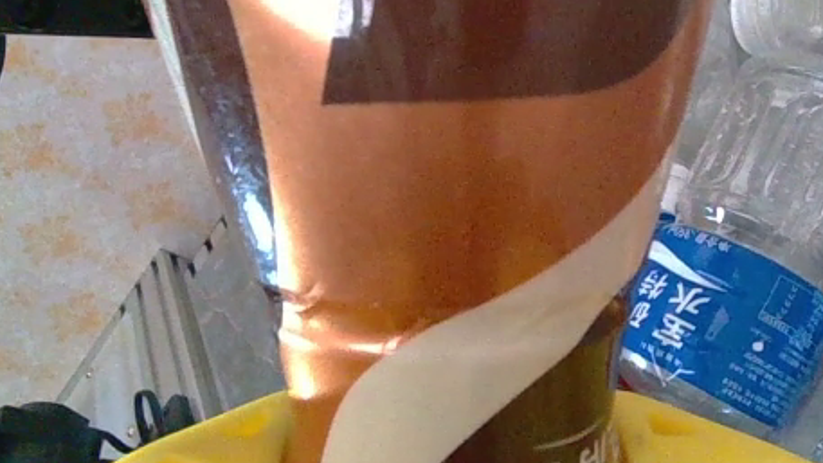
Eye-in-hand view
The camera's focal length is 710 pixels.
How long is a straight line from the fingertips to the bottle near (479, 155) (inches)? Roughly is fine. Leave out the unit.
2
